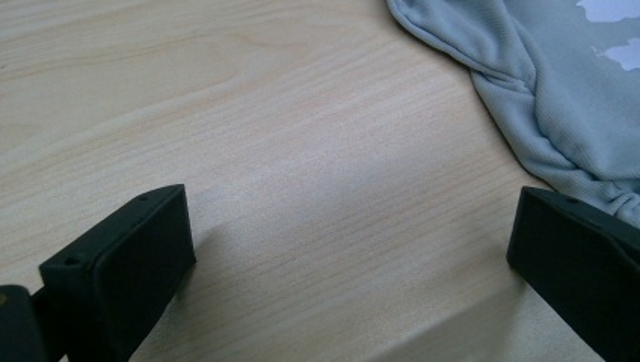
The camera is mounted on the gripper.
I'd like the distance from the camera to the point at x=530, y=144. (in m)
0.106 meters
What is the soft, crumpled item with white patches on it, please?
It is a piece of grey-blue fabric, possibly a garment.
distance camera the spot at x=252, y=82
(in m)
0.126 meters
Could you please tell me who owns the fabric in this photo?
I'm sorry, but I can't tell from the photo who owns it.
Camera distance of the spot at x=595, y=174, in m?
0.098 meters
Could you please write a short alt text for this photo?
Two black gripper fingers reach over a pale wooden surface with a piece of grey-blue fabric at the upper right.
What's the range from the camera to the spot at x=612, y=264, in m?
0.058 meters
